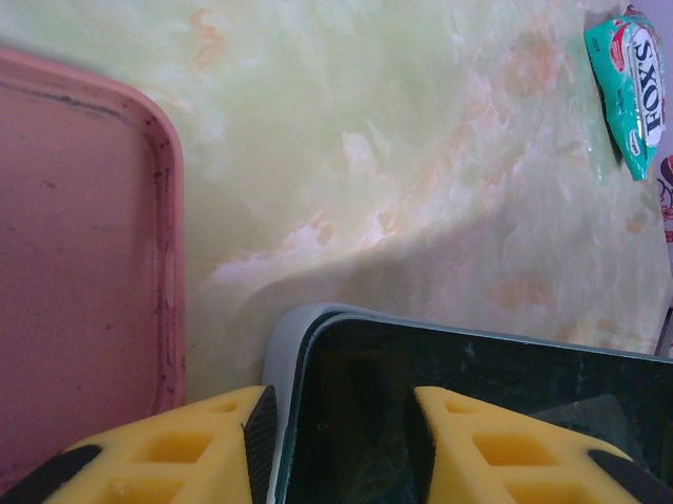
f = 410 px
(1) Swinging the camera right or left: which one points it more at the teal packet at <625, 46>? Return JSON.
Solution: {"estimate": "right"}
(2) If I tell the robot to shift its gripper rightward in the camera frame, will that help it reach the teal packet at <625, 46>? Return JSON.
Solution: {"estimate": "yes"}
